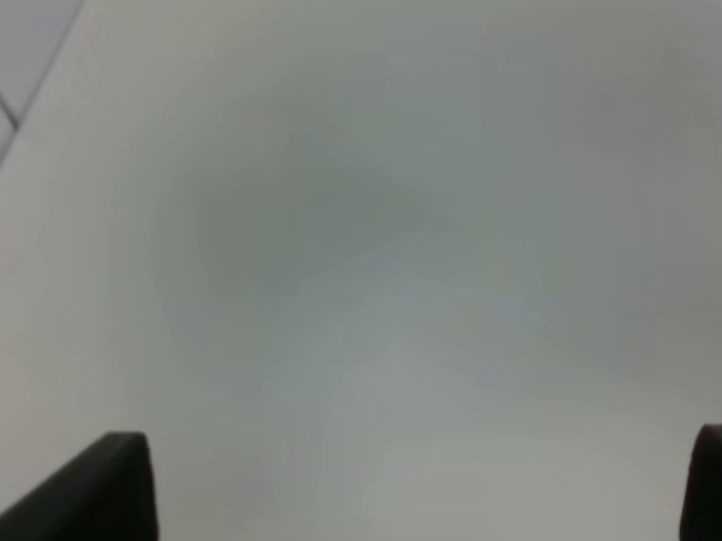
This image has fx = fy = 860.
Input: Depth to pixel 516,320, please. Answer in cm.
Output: 44.6 cm
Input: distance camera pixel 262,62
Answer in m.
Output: 0.584 m
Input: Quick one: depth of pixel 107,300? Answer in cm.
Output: 47.9 cm
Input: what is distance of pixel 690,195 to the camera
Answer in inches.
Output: 19.0 in
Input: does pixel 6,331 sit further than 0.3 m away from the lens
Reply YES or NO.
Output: YES
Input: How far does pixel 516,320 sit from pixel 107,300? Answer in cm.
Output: 22.3 cm
